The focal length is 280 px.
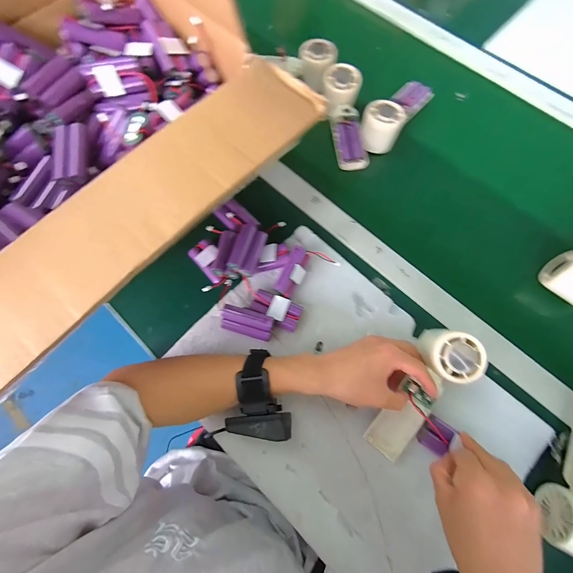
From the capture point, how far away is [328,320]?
38.1cm

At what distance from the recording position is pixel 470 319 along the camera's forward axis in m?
0.378

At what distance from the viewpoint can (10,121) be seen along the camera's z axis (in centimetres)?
33.6

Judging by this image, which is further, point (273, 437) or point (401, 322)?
point (401, 322)

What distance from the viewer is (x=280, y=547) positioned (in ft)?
1.045

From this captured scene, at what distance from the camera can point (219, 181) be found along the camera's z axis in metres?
0.259

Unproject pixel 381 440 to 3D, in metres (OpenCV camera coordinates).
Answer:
(0.111, 0.180, 0.330)

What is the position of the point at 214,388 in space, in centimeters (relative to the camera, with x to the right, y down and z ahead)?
(-8.3, 11.6, 32.2)

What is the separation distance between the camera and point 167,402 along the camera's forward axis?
30.4 centimetres

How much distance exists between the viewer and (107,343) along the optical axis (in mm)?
461

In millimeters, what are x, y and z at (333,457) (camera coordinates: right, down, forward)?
(55, 200, 330)

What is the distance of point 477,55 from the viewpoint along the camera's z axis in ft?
1.720

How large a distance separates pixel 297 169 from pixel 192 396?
1.248 ft

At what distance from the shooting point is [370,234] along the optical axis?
1.363ft

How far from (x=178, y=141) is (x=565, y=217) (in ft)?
1.871

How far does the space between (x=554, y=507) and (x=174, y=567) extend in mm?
377

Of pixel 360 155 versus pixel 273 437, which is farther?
pixel 360 155

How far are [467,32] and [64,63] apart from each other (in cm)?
77.7

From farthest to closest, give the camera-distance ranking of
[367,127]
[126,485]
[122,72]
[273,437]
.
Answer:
1. [367,127]
2. [122,72]
3. [273,437]
4. [126,485]

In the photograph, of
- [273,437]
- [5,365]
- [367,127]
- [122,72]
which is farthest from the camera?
[367,127]

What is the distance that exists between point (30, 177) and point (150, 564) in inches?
15.79

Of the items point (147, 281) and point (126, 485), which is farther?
point (147, 281)

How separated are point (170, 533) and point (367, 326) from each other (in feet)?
0.971
